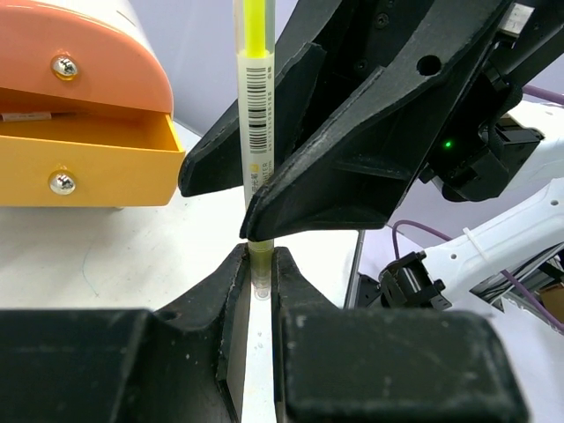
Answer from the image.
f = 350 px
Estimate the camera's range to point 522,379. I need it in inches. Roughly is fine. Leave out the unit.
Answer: 24
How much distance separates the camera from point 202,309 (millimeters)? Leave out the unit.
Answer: 80
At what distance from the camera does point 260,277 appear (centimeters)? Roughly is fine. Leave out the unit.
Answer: 14
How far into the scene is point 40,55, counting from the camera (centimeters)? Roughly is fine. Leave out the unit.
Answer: 30
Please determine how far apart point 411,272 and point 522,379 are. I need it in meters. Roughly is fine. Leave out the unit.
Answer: 0.38
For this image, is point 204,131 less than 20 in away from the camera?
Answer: no
